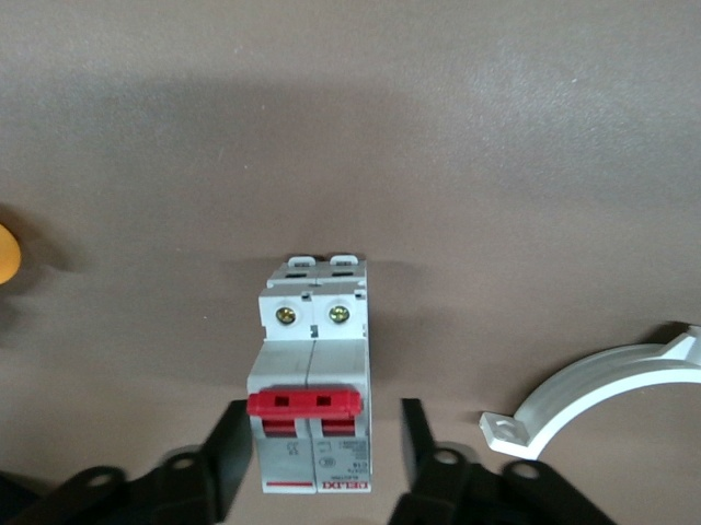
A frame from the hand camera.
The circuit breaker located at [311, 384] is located 2.0 in from the end effector's fingertips.
